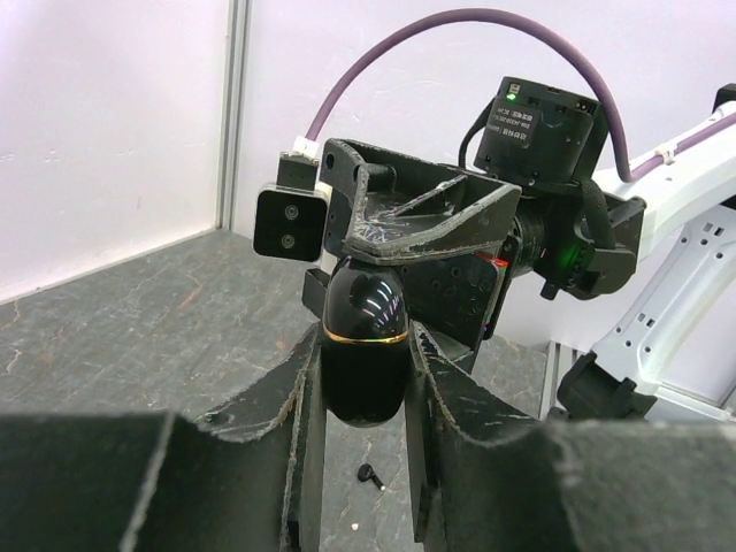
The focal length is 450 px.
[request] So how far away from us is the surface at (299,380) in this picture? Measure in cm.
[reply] The camera is 9.7 cm from the surface at (299,380).
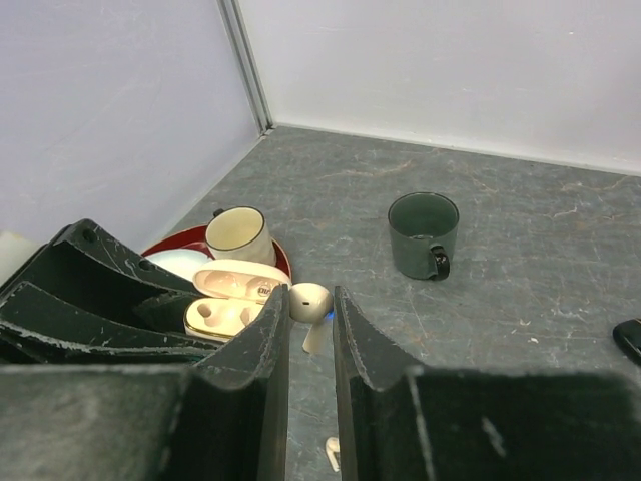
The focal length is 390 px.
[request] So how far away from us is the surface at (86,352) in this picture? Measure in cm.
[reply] The camera is 17.4 cm from the surface at (86,352).
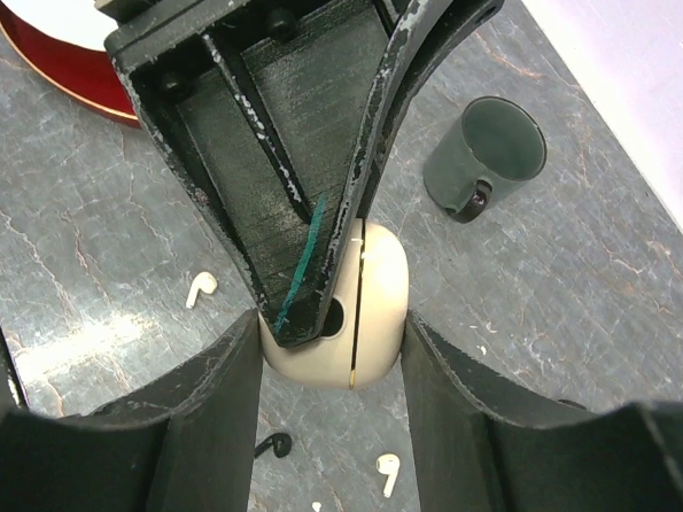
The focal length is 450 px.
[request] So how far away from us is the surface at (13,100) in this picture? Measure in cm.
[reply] The camera is 37.7 cm from the surface at (13,100).
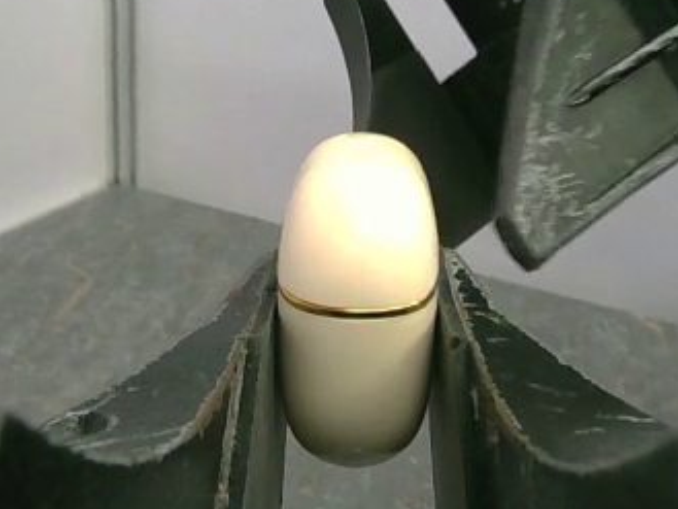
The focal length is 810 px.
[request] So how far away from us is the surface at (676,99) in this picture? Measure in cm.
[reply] The camera is 18.0 cm from the surface at (676,99).
